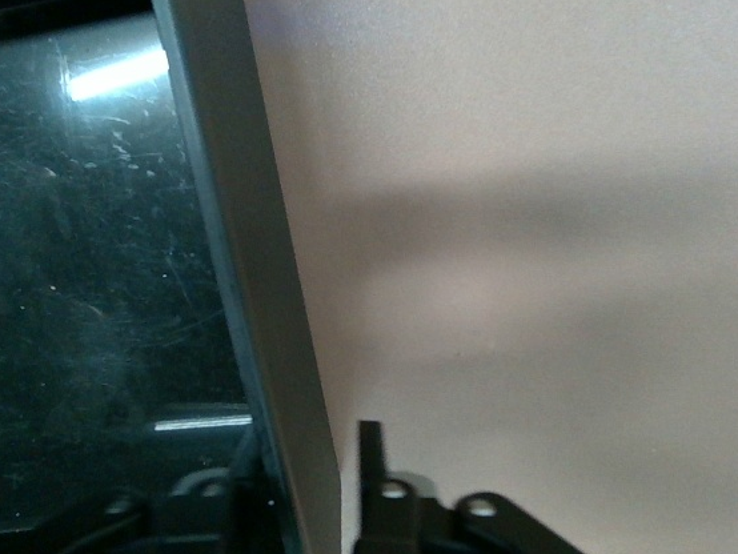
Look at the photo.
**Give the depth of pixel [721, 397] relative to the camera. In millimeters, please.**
Roughly 211 mm from the viewpoint.

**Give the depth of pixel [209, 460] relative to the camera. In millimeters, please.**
Roughly 219 mm from the viewpoint.

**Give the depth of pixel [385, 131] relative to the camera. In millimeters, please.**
Roughly 187 mm from the viewpoint.

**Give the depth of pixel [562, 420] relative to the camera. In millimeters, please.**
Roughly 216 mm from the viewpoint.

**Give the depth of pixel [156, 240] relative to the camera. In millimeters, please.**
Roughly 198 mm from the viewpoint.

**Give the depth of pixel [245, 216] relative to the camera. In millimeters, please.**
Roughly 111 mm from the viewpoint.

